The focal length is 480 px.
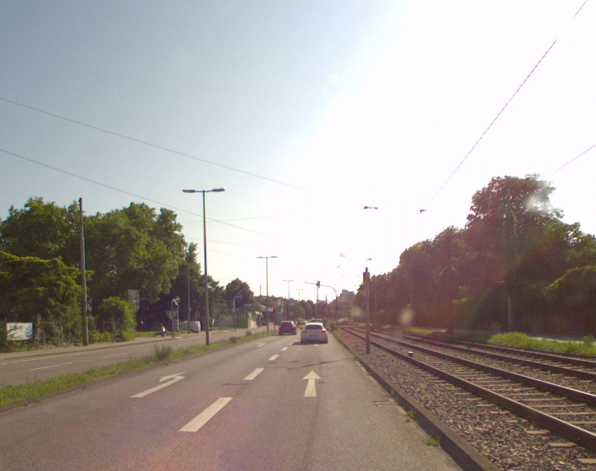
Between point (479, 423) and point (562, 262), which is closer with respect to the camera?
point (479, 423)

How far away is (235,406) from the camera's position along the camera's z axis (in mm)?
8360

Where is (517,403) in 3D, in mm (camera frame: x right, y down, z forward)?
(3757, 2814, 7846)

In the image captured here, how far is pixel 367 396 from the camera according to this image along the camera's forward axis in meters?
9.17

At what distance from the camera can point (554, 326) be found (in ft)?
96.5

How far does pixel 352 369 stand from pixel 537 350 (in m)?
9.61

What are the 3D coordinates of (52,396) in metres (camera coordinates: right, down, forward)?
(-5.03, 3.25, 9.56)

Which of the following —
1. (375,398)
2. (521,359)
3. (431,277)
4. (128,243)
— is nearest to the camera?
(375,398)

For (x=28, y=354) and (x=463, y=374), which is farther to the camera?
(x=28, y=354)

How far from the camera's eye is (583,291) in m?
25.7

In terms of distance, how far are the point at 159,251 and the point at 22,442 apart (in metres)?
73.2

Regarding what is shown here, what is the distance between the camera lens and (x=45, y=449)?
5703 mm

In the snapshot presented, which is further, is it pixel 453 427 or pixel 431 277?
pixel 431 277

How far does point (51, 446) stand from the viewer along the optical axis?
5.78 metres

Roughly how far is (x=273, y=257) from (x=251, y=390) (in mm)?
44981

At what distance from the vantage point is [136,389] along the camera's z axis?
10.7 metres

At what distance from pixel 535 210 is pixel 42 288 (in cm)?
4034

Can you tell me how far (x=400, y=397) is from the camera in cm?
874

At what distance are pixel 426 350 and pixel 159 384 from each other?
12.9m

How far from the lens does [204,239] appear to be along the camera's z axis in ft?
88.6

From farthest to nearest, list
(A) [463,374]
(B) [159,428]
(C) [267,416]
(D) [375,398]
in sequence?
(A) [463,374], (D) [375,398], (C) [267,416], (B) [159,428]

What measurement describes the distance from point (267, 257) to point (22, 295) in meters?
28.7

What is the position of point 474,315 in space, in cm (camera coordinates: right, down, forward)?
(1634, 734, 4397)
